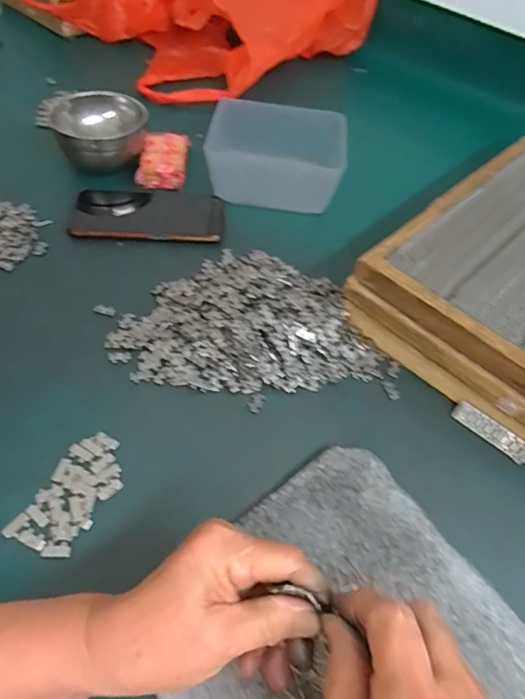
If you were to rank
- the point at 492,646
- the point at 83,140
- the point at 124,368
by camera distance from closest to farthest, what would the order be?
1. the point at 492,646
2. the point at 124,368
3. the point at 83,140

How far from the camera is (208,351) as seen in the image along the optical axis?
424 millimetres

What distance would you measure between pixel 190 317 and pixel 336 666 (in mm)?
293

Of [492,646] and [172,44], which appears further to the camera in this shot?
[172,44]

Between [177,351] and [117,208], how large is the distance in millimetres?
274

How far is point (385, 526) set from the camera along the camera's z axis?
0.346 meters

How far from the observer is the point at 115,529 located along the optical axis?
33.6 cm

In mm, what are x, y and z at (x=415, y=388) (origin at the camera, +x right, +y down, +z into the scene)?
(135, 34, 429)

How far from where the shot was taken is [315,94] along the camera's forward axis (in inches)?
31.10

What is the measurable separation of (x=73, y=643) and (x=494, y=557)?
28.2 centimetres

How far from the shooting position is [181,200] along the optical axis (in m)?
0.634

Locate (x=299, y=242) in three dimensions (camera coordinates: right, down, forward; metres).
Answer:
(0.067, -0.196, 0.891)

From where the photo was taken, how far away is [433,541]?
34.0cm

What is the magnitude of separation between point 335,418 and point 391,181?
595 millimetres

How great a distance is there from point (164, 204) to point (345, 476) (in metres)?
0.430

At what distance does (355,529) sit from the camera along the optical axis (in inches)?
13.55

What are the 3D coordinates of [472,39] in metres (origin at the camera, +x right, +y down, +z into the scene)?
(0.329, -0.487, 0.764)

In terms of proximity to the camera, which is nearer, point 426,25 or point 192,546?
point 192,546

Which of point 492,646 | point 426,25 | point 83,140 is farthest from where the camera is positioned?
point 426,25

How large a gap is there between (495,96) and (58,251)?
71.0cm

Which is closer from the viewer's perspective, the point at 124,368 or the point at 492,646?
the point at 492,646

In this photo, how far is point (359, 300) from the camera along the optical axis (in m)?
0.441

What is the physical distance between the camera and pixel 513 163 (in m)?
0.532
